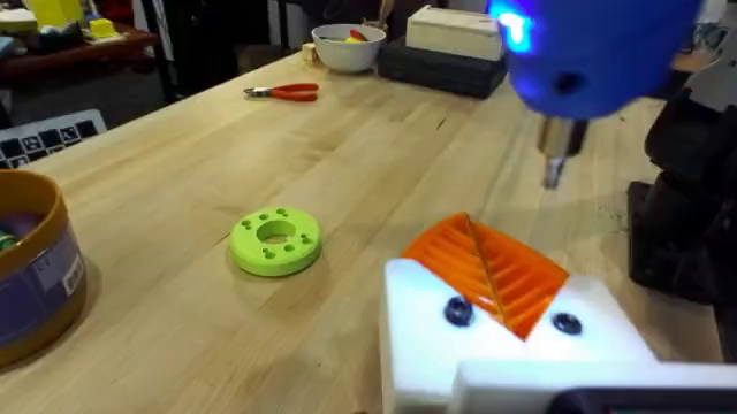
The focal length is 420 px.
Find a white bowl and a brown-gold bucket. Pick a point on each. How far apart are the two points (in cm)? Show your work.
White bowl: pixel (349, 58), depth ≈ 82.6 cm
Brown-gold bucket: pixel (42, 263), depth ≈ 29.0 cm
Offset across the image ≈ 38.9 cm
Depth offset = 82.6 - 29.0 = 53.6 cm
Total distance = sqrt(offset across the image^2 + depth offset^2) = sqrt(38.9^2 + 53.6^2) = 66.2 cm
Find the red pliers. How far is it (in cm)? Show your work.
Pixel: (290, 92)
Edge pixels: (245, 92), (316, 92)
Apparent size = 316 - 245 = 71 px
Real size ≈ 12.5 cm
Depth = focal length * real size / apparent size = 420 * 12.5 / 71 = 73.9 cm
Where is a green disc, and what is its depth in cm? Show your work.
Pixel: (274, 235)
Edge pixels: (229, 242), (319, 242)
Apparent size = 319 - 229 = 90 px
Real size ≈ 8.5 cm
Depth = focal length * real size / apparent size = 420 * 8.5 / 90 = 39.7 cm
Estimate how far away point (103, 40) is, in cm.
136.1
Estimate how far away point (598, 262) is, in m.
0.427
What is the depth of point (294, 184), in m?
0.522
